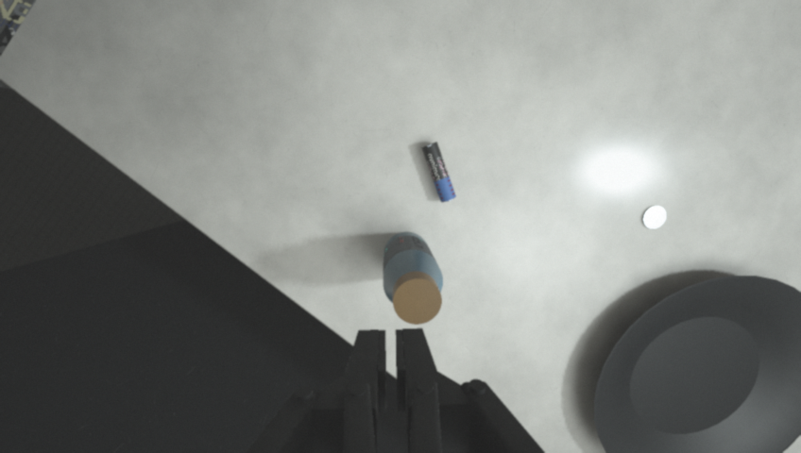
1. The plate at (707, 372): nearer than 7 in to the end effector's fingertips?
no
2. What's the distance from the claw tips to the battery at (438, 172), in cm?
About 16.7 cm from the battery at (438, 172).
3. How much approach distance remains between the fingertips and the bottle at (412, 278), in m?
The bottle at (412, 278) is 0.062 m ahead.
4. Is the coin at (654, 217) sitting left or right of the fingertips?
That's right.
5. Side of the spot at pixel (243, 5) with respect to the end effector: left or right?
Pretty sure it's left.
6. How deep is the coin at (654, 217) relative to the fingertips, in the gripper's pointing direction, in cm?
16.1 cm ahead.
